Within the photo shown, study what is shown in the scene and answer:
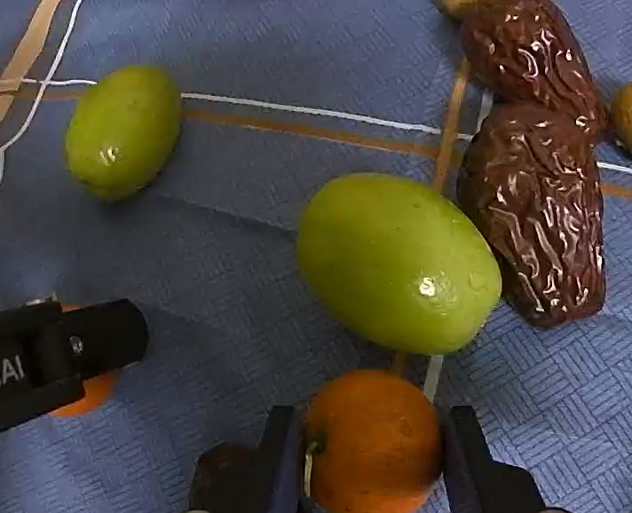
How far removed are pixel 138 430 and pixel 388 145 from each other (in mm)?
116

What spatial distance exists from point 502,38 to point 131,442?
0.161m

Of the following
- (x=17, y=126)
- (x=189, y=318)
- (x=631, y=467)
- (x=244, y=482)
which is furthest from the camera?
(x=17, y=126)

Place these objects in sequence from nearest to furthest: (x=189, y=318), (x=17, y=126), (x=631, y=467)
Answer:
(x=631, y=467) < (x=189, y=318) < (x=17, y=126)

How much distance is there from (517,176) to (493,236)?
0.015 m

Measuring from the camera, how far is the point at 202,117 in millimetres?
189

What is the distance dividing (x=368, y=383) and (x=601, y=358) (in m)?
0.062

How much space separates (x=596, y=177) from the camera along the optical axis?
117mm

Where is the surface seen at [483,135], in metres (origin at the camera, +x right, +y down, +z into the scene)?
(0.040, -0.029, 0.124)

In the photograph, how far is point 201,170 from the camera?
180 millimetres

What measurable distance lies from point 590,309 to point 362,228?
5.8cm

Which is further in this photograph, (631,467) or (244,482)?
(631,467)

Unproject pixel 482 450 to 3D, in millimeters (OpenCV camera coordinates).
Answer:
(30, 36, 93)

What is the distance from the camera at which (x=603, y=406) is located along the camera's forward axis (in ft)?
0.391

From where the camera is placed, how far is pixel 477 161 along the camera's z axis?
124 mm

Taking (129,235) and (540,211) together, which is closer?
(540,211)

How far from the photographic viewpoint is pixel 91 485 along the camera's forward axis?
0.154m

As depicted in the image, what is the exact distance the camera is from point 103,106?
0.547 ft

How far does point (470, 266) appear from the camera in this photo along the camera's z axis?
116 mm

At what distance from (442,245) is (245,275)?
6.7cm

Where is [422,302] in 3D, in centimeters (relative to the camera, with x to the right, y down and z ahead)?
(2.3, 1.0, 11.5)

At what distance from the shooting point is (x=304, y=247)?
130 mm

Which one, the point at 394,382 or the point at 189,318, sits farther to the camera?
the point at 189,318
